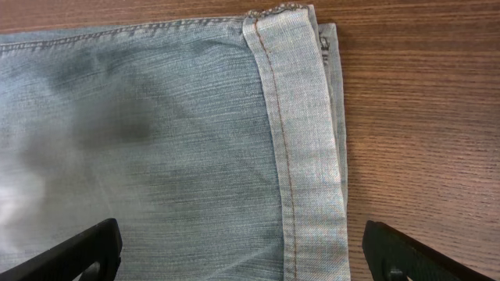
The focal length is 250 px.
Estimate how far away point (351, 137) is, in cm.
14.7
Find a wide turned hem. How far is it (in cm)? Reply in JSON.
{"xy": [301, 133], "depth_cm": 14.9}
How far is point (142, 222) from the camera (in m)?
0.18
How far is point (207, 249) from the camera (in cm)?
16.7
